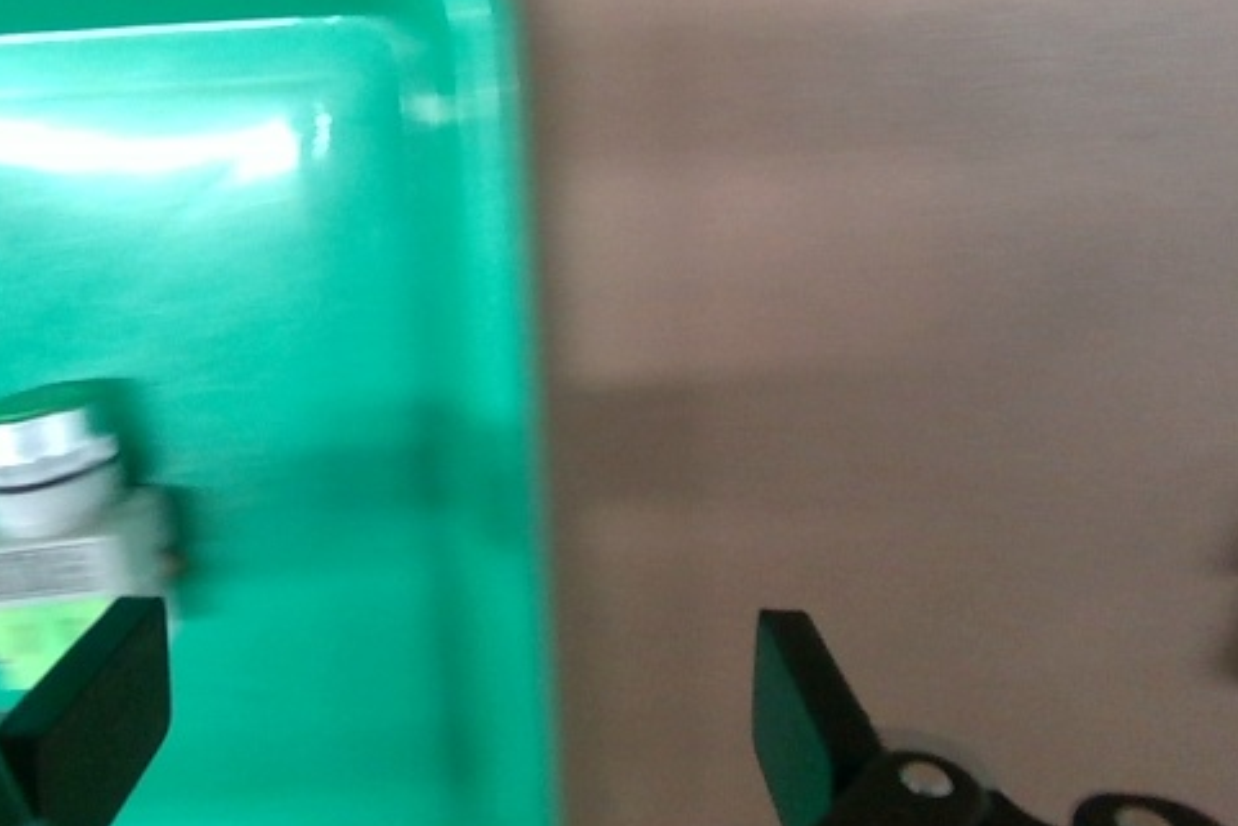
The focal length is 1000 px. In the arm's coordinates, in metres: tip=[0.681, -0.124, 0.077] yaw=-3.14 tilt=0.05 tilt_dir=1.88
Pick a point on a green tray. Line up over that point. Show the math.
Green tray: at (513, 433)
Where the gripper would land: (476, 525)
Offset right in the picture ≈ 0.009 m
Offset up in the picture ≈ 0.024 m
Picture right, in the arm's axes = (cos(yaw), sin(yaw)) = (cos(-3.14), sin(-3.14)) = (-1.000, -0.002)
Picture up, in the arm's axes = (-sin(yaw), cos(yaw)) = (0.002, -1.000)
Move = offset right * picture right + offset up * picture up = 0.009 * (-1.000, -0.002) + 0.024 * (0.002, -1.000) = (-0.009, -0.024) m
Target = tip + move = (0.681, -0.124) + (-0.009, -0.024) = (0.672, -0.148) m
Length of the move = sqrt((-0.009)^2 + (-0.024)^2) = 0.026 m
Lined up before the move (within 0.02 m)? 0.026 >= 0.02, so no
